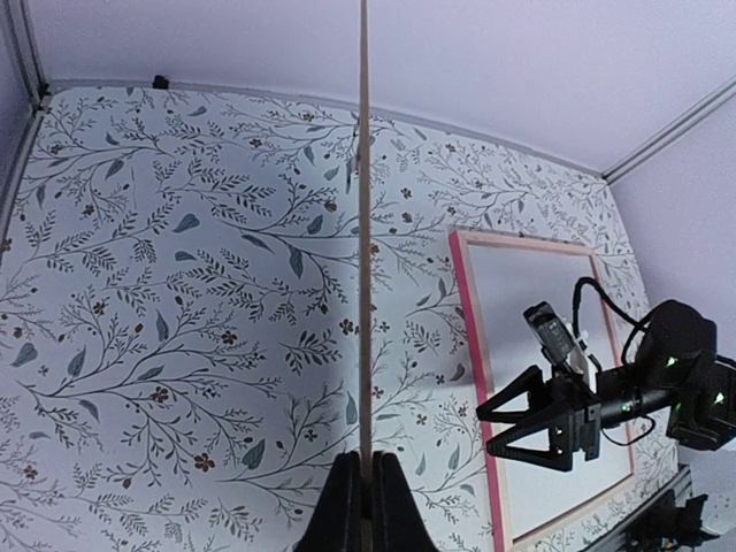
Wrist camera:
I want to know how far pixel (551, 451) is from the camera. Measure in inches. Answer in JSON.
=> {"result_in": 11.6}
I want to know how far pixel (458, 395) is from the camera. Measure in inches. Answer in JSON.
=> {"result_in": 17.6}
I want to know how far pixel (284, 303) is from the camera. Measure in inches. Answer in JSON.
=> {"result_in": 16.1}
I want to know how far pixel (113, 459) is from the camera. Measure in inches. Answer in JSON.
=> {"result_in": 11.1}
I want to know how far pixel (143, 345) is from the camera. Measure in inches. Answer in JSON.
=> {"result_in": 13.2}
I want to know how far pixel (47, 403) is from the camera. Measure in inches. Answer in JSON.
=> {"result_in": 10.7}
